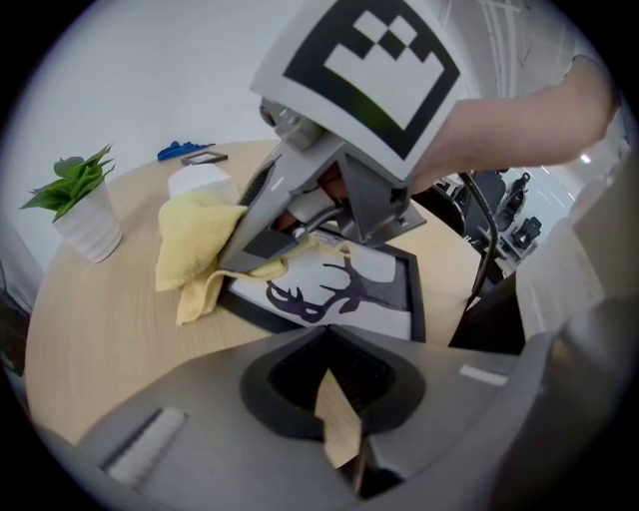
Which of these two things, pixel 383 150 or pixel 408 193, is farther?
pixel 408 193

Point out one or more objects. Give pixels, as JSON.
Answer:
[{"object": "wooden tabletop", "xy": [101, 328]}]

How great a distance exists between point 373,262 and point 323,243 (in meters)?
0.065

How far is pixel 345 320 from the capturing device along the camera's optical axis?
0.404 ft

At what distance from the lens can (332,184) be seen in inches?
3.55

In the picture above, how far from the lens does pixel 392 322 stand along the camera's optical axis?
0.416 feet

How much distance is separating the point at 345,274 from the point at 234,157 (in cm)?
53.2

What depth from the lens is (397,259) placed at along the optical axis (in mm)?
186

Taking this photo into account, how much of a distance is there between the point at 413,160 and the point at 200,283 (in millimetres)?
180

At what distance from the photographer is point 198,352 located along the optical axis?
8.7cm

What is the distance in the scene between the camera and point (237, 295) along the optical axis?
0.388ft

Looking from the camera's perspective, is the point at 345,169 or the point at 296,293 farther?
the point at 296,293

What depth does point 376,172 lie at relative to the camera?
65 millimetres

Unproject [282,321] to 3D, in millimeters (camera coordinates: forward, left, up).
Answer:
(112, 32, -54)

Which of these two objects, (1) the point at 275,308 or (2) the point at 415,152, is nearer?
(2) the point at 415,152

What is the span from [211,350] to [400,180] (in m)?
0.177

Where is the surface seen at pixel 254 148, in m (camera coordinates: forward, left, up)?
(0.510, 0.278, 0.435)

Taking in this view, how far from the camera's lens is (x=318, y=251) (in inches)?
6.80
